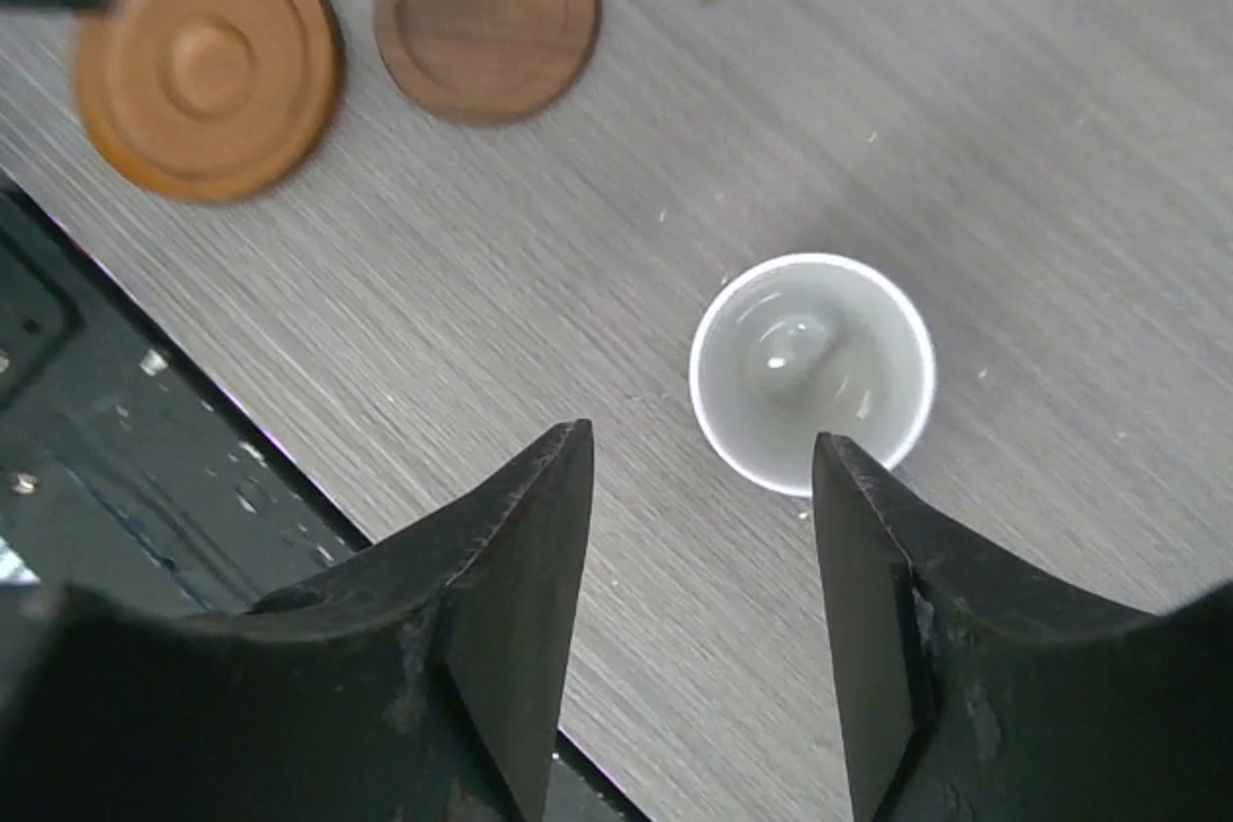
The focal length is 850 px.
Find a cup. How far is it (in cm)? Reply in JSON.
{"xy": [809, 349], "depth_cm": 32.6}
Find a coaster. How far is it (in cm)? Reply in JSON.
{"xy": [207, 56], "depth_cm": 33.9}
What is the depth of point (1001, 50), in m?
0.321
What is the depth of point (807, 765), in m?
0.326
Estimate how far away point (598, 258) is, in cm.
33.2
